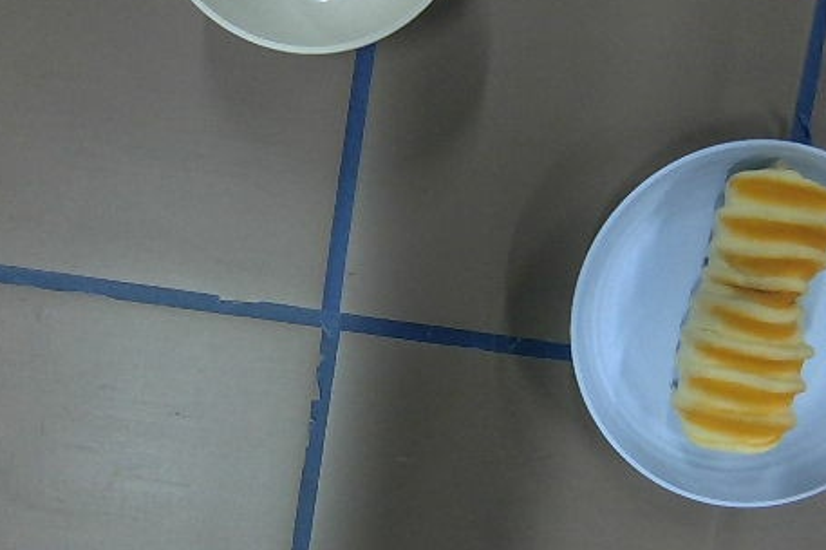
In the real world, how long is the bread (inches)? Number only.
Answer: 5.9
